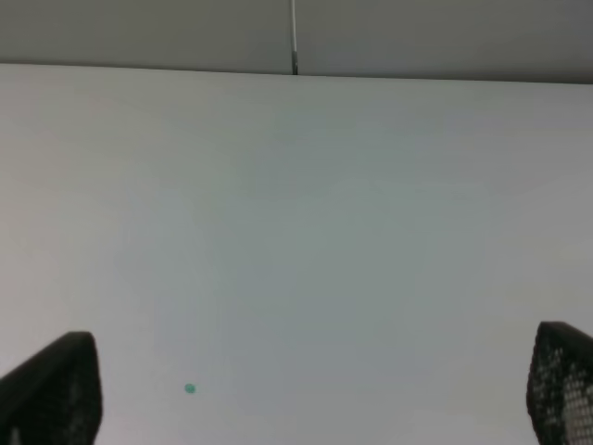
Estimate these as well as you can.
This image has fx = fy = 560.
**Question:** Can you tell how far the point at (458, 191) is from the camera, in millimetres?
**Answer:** 531 millimetres

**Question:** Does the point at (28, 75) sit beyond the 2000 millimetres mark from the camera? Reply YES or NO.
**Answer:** NO

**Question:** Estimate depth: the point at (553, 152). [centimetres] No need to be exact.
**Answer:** 57 centimetres

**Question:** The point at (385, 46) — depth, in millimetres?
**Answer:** 643 millimetres

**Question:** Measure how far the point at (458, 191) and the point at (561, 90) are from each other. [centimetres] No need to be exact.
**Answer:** 21 centimetres

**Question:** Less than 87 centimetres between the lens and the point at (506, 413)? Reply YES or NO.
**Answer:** YES

